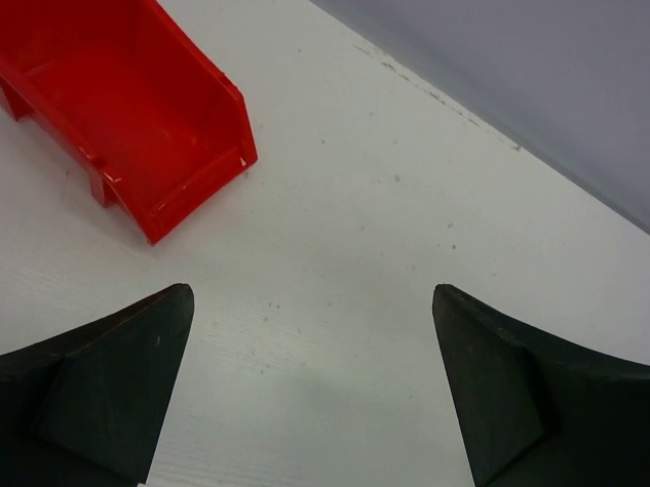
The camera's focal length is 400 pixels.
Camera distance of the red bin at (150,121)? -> 34.7 centimetres
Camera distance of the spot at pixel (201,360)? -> 32.4 centimetres
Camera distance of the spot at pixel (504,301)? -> 49.8 centimetres
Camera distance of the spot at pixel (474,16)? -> 46.4 centimetres
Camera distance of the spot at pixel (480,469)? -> 10.6 centimetres
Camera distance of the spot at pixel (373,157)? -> 45.3 centimetres
